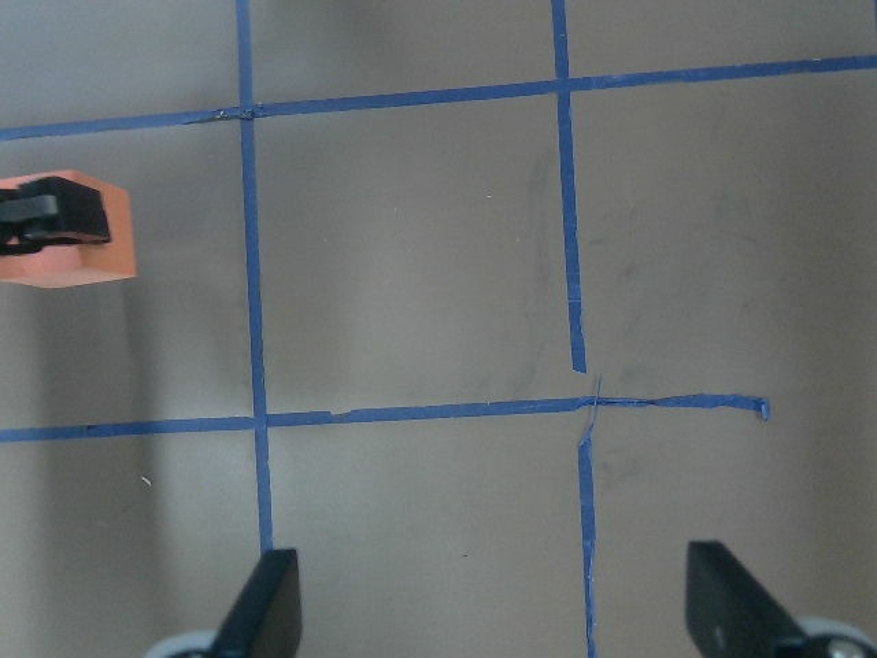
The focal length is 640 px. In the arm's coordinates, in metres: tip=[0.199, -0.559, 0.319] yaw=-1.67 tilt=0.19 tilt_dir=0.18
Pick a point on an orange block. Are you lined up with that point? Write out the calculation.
Orange block: pixel (62, 266)
Where the gripper would land: (484, 438)
Gap right in the image ≈ -0.218 m
Gap up in the image ≈ 0.109 m
Image right, in the arm's axes = (cos(yaw), sin(yaw)) = (cos(-1.67), sin(-1.67)) = (-0.099, -0.995)
Image up, in the arm's axes = (-sin(yaw), cos(yaw)) = (0.995, -0.099)
Move = gap right × image right + gap up × image up = -0.218 × (-0.099, -0.995) + 0.109 × (0.995, -0.099) = (0.130, 0.206) m
New position = tip + move = (0.199, -0.559) + (0.130, 0.206) = (0.329, -0.353) m
Length of the move = √(0.130² + 0.206²) = 0.244 m
Lined up (within 0.02 m)? 0.244 ≥ 0.02, so no
